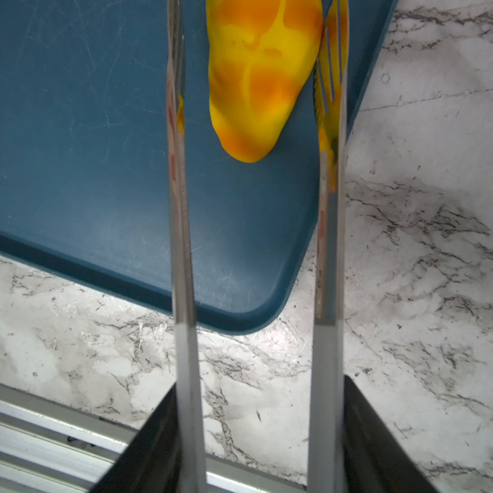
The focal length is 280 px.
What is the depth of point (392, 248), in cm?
19.0
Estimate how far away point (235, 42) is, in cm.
13.3
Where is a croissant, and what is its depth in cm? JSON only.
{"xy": [261, 77], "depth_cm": 13.9}
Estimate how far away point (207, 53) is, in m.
0.168
